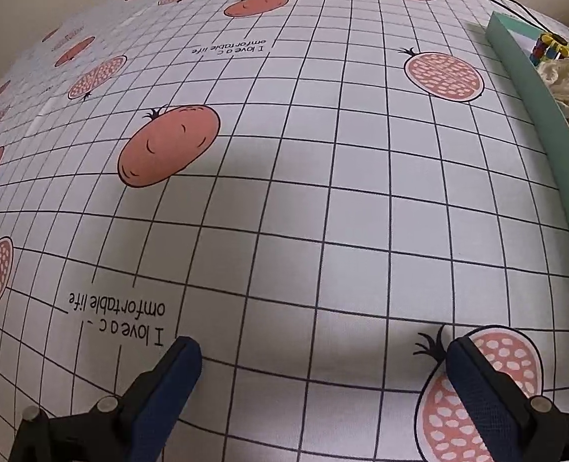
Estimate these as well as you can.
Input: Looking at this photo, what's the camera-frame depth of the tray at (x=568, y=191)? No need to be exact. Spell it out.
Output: One hundred twenty millimetres
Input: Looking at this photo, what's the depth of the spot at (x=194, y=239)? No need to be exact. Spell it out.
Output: One hundred forty-one millimetres
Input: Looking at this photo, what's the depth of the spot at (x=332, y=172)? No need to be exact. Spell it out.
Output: One hundred forty-nine millimetres
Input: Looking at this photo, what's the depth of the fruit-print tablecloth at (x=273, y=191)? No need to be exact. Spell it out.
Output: One hundred forty-eight millimetres
